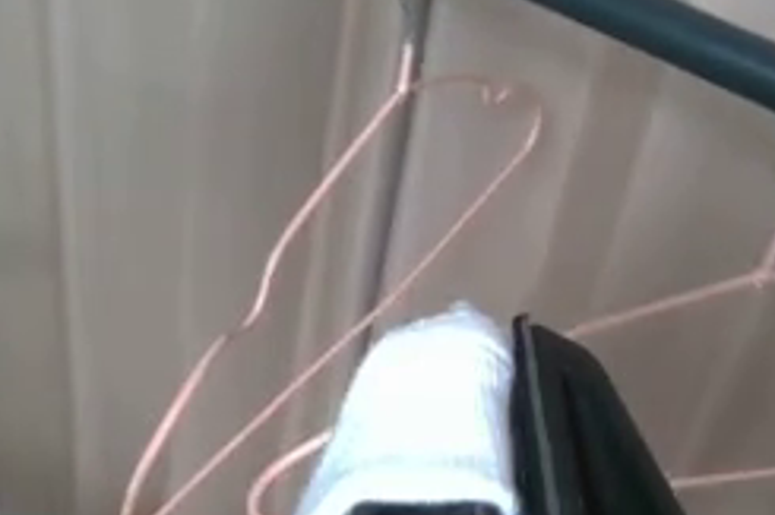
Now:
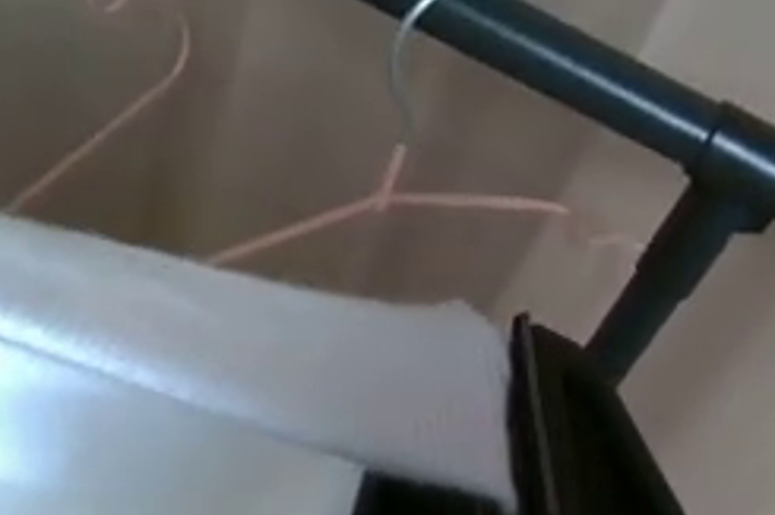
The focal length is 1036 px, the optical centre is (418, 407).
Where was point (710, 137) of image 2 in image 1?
out of view
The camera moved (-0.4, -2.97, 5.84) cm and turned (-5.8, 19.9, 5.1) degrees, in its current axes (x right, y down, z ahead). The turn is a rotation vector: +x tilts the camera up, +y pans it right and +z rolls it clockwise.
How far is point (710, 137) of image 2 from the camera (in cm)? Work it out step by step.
Match in image 1: out of view, so can't triangulate
Depth ≈ 32.7 cm
